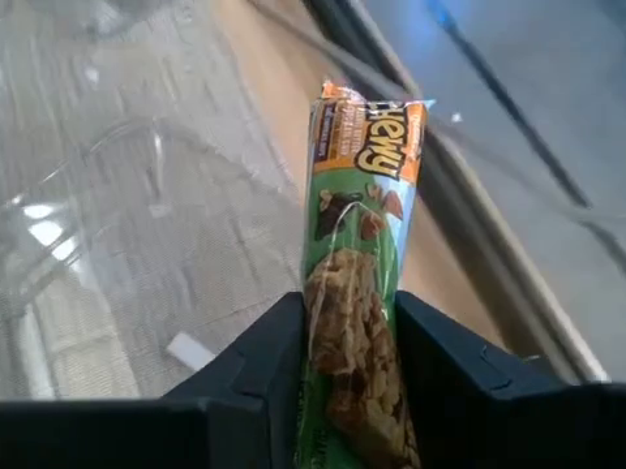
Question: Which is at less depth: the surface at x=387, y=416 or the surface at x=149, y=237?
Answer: the surface at x=387, y=416

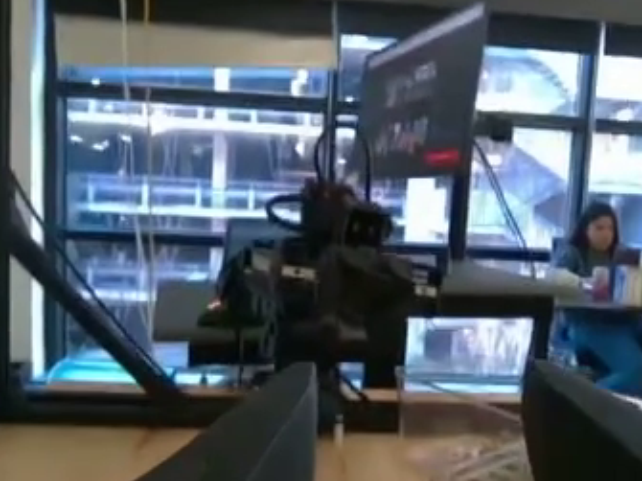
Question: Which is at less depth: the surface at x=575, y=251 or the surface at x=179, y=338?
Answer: the surface at x=179, y=338

